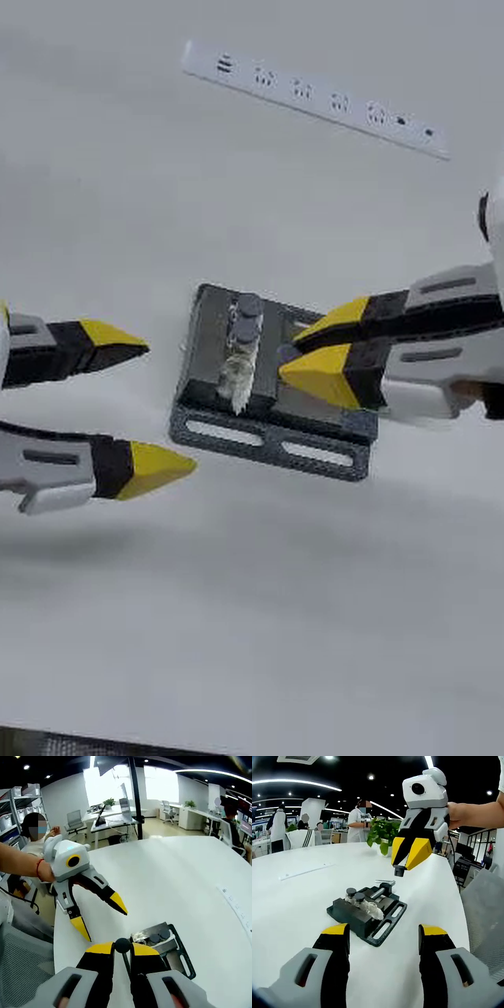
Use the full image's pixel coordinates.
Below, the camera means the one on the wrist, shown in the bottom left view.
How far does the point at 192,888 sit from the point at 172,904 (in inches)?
4.31

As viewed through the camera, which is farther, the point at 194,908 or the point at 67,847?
the point at 194,908

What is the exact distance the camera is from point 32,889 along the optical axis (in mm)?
1291

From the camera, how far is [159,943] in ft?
0.60

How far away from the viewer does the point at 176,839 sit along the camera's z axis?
2.088 feet

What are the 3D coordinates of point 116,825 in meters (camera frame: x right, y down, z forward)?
(-0.049, -0.327, 0.591)

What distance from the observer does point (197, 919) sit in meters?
0.26

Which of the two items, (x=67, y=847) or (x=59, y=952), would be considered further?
(x=59, y=952)

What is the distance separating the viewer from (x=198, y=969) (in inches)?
6.27

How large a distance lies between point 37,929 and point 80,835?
3584 mm

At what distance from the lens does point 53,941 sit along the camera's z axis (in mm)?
290

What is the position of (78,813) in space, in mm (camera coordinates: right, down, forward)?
(-1396, -2123, 2709)

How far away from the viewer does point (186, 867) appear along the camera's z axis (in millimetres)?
422

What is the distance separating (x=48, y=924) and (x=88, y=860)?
353 millimetres

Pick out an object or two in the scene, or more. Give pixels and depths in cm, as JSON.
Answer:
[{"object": "small dark rubber stopper", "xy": [123, 944], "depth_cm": 11.4}]

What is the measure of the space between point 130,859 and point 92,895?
0.23m

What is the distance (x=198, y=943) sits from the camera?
0.21m

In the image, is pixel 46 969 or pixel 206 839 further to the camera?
pixel 206 839
